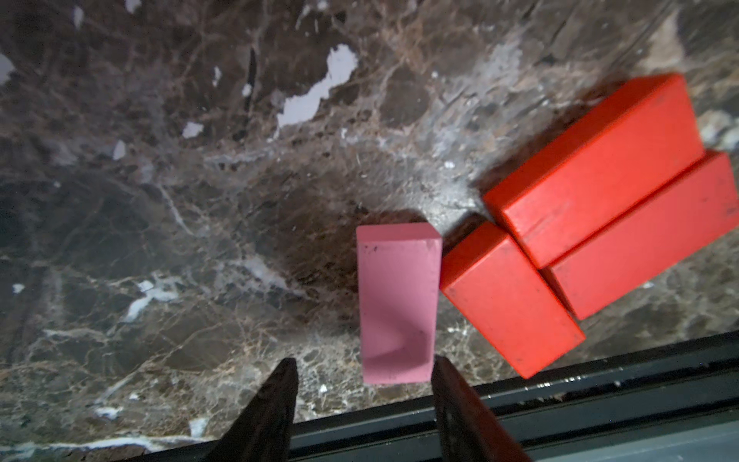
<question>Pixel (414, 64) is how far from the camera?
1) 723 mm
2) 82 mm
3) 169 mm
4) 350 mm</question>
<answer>2) 82 mm</answer>
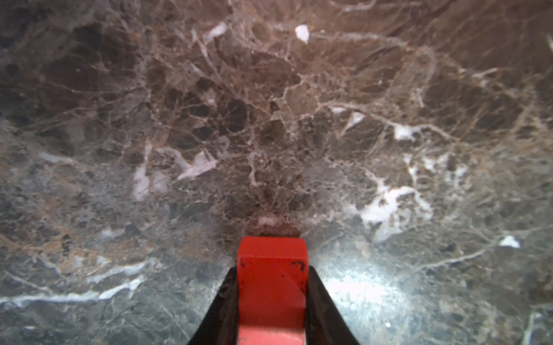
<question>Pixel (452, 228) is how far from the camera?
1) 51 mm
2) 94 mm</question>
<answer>2) 94 mm</answer>
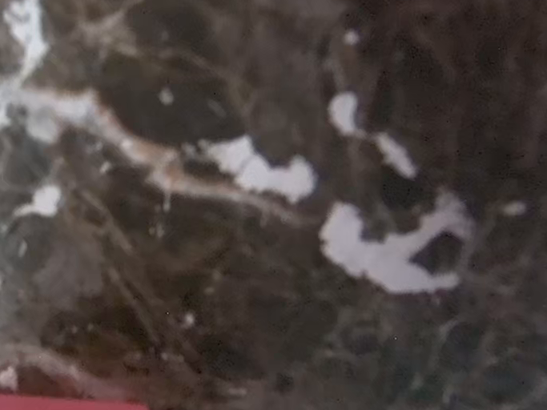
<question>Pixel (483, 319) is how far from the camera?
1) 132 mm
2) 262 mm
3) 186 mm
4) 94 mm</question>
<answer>4) 94 mm</answer>
